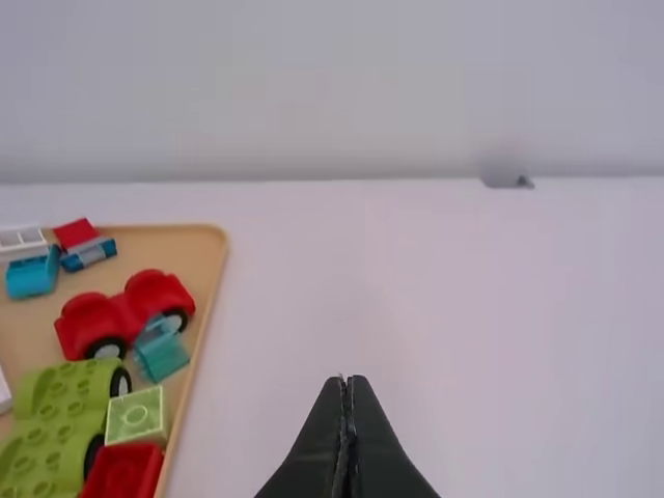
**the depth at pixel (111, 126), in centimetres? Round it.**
Maybe 52cm.

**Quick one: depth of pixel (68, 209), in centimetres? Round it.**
It's roughly 48cm from the lens.

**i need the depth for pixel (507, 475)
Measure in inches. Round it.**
Close to 10in.

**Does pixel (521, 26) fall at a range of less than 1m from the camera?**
yes

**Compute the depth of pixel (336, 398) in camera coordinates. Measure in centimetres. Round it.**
Roughly 8cm.

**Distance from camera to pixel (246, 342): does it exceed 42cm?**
no

